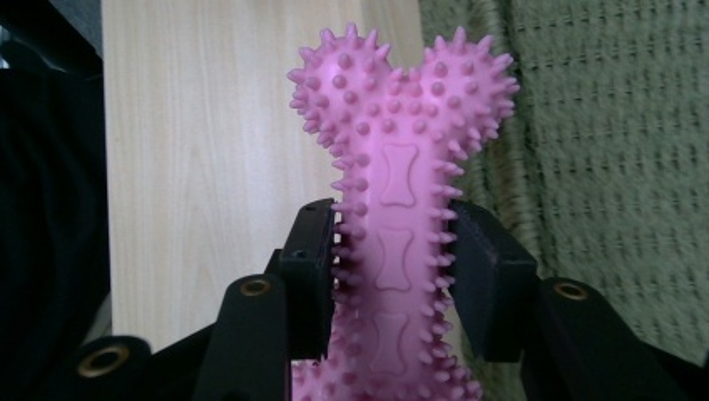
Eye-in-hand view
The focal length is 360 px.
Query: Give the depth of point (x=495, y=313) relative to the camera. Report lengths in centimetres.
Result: 6.9
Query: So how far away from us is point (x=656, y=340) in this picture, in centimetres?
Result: 21.4
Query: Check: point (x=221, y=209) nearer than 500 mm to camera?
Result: yes
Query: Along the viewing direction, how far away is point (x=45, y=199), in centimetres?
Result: 31.9
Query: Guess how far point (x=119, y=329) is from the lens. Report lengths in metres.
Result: 0.253
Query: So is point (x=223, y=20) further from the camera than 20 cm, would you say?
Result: yes
